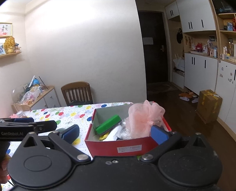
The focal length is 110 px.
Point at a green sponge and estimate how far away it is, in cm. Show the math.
Pixel: (108, 125)
Edges: (96, 133), (119, 116)
Size in pixels = √((119 − 96)² + (133 − 116)²) = 29 px
Real size ≈ 11.1 cm
Depth = focal length × real size ÷ size in pixels = 110 × 11.1 ÷ 29 = 42.1 cm
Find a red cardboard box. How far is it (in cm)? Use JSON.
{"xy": [102, 145], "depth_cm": 30.8}
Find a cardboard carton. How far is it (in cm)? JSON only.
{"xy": [209, 106], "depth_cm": 114.4}
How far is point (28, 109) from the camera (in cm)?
83.7
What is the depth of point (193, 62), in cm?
166.4
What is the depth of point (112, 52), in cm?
122.2
